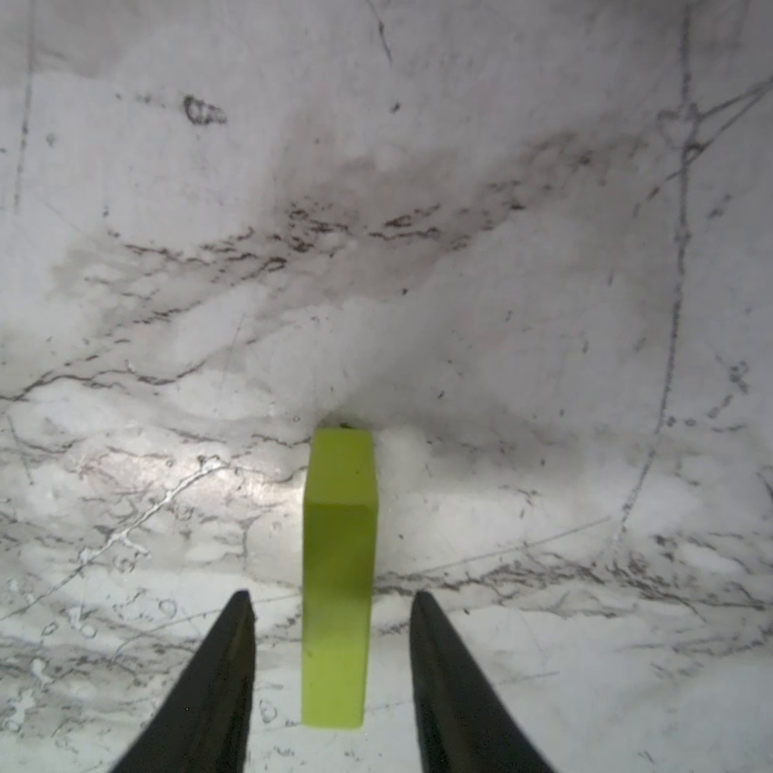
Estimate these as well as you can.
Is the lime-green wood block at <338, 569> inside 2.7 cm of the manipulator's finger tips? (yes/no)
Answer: yes
